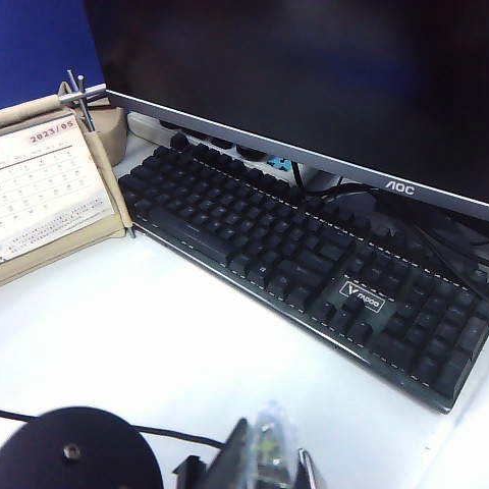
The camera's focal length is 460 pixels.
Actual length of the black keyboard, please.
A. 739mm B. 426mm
B
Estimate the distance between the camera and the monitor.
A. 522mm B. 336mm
B
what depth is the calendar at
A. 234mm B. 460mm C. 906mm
B
